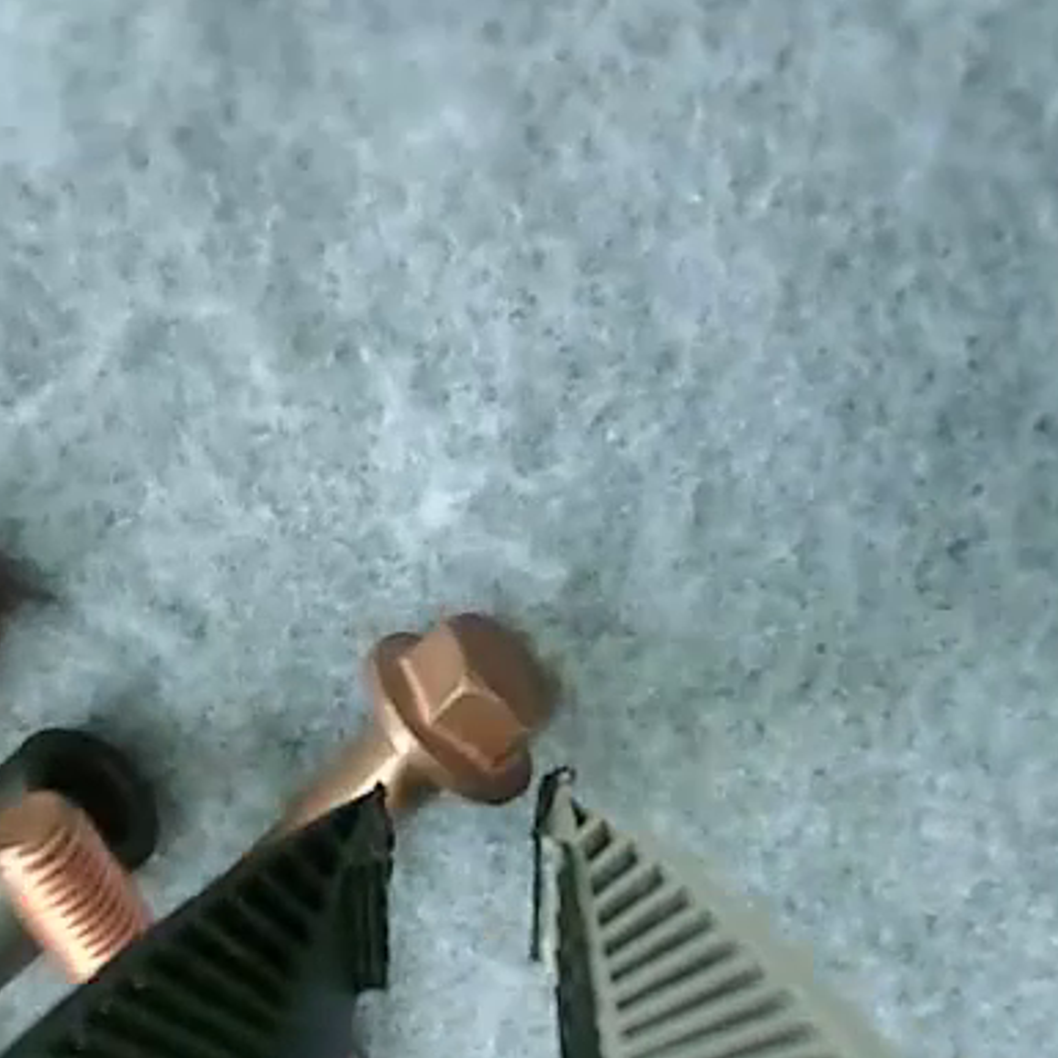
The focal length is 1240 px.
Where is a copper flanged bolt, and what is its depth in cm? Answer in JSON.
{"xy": [457, 693], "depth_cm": 11.7}
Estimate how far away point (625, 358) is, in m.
0.12
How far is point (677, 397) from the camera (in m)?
0.12
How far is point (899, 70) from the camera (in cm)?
10.7
